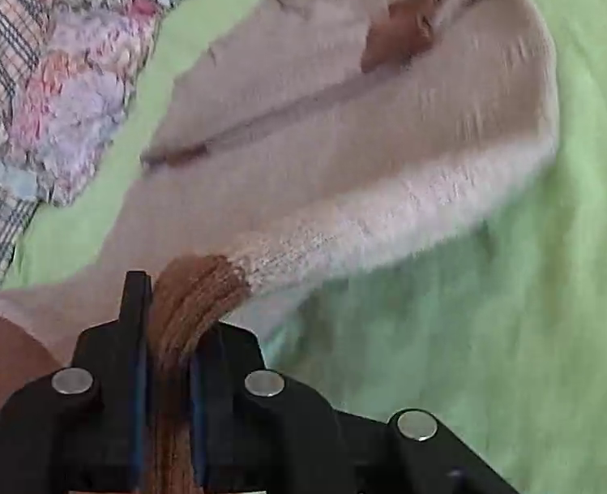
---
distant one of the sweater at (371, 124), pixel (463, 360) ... The sweater at (371, 124)
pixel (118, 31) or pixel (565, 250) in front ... Pixel (565, 250)
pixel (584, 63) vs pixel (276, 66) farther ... Pixel (276, 66)
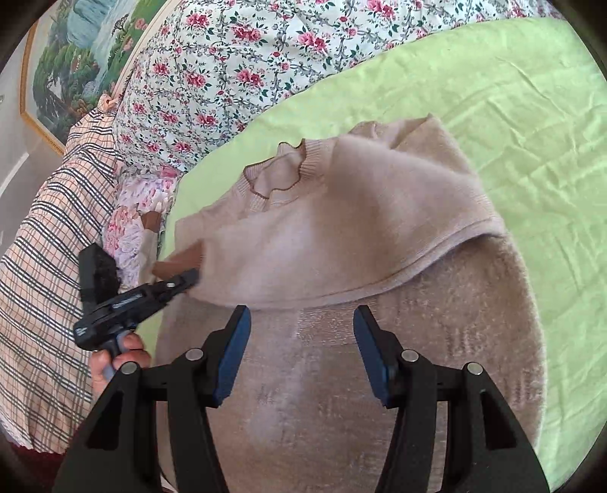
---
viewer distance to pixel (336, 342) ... 168 mm
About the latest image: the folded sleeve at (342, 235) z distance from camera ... 186 mm
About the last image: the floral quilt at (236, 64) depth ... 331 mm
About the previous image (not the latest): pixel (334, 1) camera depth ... 475 mm
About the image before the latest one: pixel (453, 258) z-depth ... 197 mm
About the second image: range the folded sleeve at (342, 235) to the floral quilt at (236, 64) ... 409 mm
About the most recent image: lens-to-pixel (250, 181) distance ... 352 mm
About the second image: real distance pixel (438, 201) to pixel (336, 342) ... 126 mm
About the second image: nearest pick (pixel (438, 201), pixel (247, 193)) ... Pixel (438, 201)
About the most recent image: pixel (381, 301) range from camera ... 159 mm
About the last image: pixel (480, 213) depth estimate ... 105 mm
